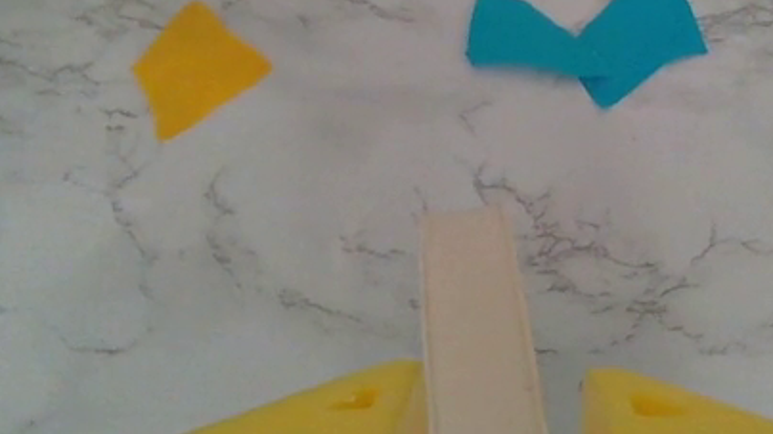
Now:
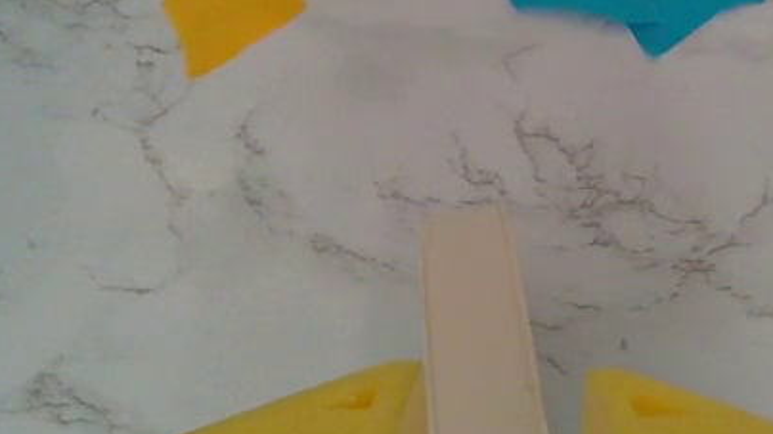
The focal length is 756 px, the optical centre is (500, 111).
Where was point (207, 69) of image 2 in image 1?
[176, 132]
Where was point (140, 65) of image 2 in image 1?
[110, 130]
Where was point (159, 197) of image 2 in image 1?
[130, 258]
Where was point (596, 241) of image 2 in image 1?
[553, 287]
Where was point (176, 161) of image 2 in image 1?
[146, 222]
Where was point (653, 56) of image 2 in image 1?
[603, 107]
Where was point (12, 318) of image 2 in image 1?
out of view
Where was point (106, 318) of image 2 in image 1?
[77, 379]
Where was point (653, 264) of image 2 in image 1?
[608, 308]
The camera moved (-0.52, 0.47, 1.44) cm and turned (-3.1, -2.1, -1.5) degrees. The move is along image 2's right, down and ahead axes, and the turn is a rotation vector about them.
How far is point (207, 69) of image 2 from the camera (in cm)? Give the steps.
Same point in image 1: (176, 132)
Lens distortion: small
With the camera's turn undone = (176, 132) rotated by (3.1, 2.1, 1.5) degrees = (208, 83)
Parallax in y = 83 − 69 = 14 px
Pixels from centre = 83 − 111 = -28 px
Depth = (focal length × move down − pixels from centre × move ahead) ÷ parallax = (756 × 0.47 − (-28) × 1.44) ÷ 14 = (355.32 − (-40.32)) ÷ 14 = 395.64 ÷ 14 = 28.3 cm
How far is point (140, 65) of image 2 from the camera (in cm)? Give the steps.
Same point in image 1: (110, 130)
Lens distortion: small
With the camera's turn undone = (110, 130) rotated by (3.1, 2.1, 1.5) degrees = (144, 79)
Parallax in y = 79 − 65 = 14 px
Pixels from centre = 79 − 111 = -32 px
Depth = (focal length × move down − pixels from centre × move ahead) ÷ parallax = (756 × 0.47 − (-32) × 1.44) ÷ 14 = (355.32 − (-46.08)) ÷ 14 = 401.4 ÷ 14 = 28.7 cm
